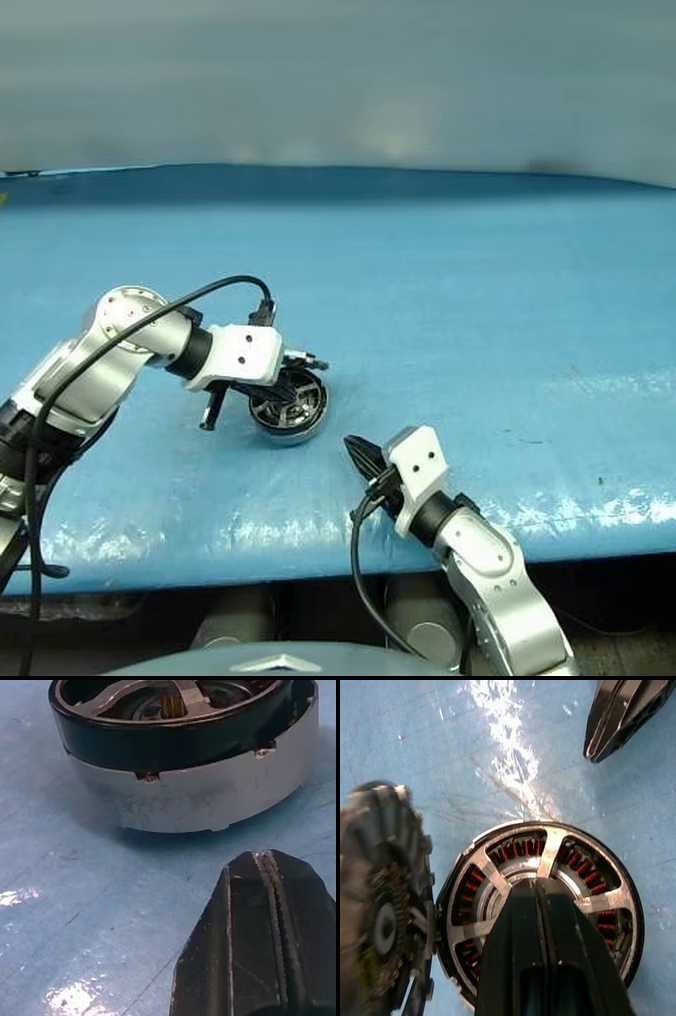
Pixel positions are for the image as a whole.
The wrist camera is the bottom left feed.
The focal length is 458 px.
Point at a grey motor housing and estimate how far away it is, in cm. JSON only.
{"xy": [191, 786], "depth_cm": 13.9}
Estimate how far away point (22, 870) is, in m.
0.163
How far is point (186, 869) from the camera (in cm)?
15.1
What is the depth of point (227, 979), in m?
0.064
